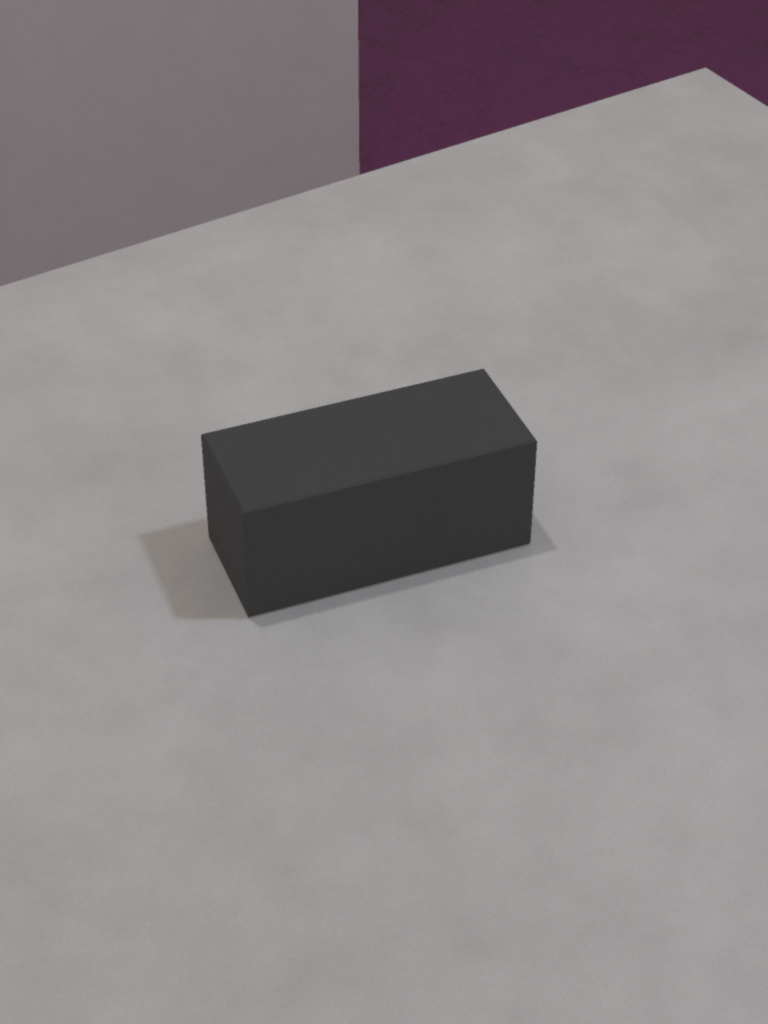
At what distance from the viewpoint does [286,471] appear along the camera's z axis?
0.632 metres

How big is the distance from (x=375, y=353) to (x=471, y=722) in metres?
0.205

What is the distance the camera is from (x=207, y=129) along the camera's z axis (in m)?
1.818

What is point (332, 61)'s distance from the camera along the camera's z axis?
1.851 metres

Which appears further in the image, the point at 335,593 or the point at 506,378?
the point at 506,378

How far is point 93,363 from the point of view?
2.492ft

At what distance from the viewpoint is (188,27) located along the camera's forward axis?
1743 mm

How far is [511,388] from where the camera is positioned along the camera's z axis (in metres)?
0.747

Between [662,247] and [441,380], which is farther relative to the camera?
[662,247]

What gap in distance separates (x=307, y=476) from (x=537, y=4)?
6.343 ft

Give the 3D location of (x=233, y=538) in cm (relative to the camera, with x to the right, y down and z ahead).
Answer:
(-5.0, 0.9, 63.8)

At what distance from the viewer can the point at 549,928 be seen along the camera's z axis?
548 mm

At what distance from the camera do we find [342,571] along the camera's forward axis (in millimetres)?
649

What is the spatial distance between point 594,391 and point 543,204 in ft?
0.460

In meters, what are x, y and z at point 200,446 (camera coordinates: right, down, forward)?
(-0.069, -0.025, 0.719)

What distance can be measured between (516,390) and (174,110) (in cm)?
111.8

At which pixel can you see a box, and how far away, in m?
[368,490], 0.631 m

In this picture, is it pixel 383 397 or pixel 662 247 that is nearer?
pixel 383 397
